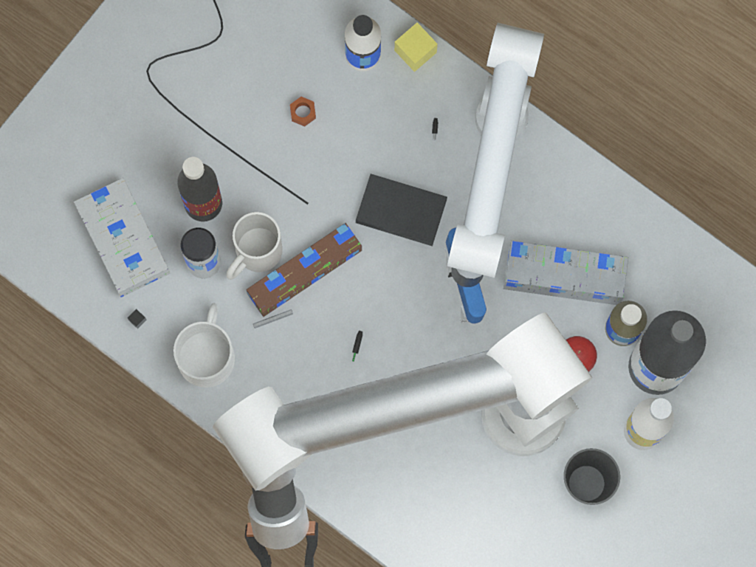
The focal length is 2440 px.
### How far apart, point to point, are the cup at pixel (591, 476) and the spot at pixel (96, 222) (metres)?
Approx. 0.85 metres

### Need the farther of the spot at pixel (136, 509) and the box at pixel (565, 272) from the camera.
The spot at pixel (136, 509)

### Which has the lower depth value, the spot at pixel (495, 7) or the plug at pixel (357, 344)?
The plug at pixel (357, 344)

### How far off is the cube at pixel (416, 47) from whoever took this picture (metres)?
Approx. 3.80 metres

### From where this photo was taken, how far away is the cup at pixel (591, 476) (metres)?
Approx. 3.71 metres

